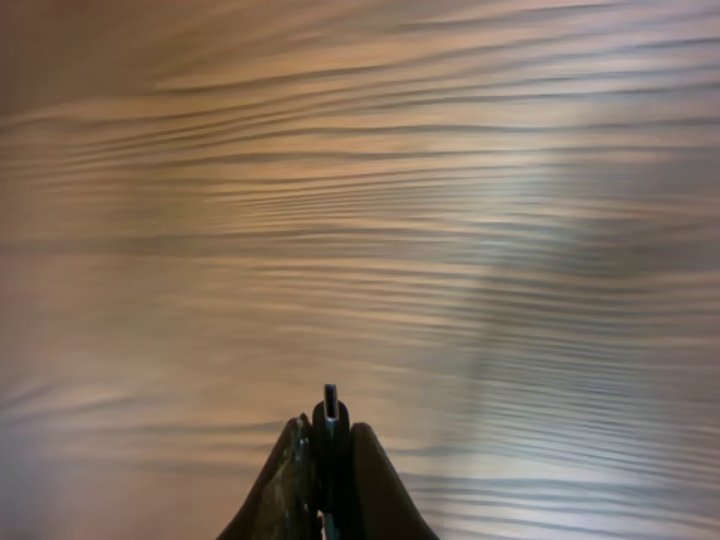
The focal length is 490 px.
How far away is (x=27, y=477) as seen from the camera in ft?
1.12

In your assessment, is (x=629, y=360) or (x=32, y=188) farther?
(x=32, y=188)

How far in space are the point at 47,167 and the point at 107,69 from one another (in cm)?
7.3

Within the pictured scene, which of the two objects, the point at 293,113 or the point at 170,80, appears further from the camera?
the point at 170,80

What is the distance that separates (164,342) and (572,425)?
197 mm

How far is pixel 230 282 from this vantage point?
22.8 cm

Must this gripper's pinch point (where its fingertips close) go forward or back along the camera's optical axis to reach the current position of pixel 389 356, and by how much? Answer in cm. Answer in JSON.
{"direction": "forward", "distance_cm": 10.7}

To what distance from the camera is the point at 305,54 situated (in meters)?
0.19

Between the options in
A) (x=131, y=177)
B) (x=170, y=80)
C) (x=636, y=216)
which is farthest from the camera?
(x=131, y=177)

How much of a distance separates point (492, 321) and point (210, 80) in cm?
15.6

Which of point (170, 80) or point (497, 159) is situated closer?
point (497, 159)

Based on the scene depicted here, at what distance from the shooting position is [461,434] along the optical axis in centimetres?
19.6

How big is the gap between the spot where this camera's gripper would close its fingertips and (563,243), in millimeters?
110

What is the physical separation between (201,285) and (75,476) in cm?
18.8

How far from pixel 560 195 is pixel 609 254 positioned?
0.03 meters

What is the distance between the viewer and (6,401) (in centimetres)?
33.2

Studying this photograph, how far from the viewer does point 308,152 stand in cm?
19.8

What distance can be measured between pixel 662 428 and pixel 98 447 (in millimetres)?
302

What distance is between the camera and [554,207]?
165 millimetres

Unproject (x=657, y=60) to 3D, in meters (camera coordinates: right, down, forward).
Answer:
(0.088, -0.062, 0.146)

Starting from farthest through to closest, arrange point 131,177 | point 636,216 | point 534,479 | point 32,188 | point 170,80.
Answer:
point 32,188 → point 131,177 → point 170,80 → point 534,479 → point 636,216

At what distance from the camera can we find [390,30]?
17.5 cm

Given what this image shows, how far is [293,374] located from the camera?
8.81 inches

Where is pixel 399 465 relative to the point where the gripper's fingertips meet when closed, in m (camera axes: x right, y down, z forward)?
(0.020, 0.050, 0.116)

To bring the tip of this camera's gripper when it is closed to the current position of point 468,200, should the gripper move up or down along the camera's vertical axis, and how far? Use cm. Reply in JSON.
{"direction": "up", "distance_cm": 5.9}

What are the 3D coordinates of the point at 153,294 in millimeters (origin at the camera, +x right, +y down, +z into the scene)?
(-108, 13, 251)

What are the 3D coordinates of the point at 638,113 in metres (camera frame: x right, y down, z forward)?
(0.085, -0.048, 0.150)
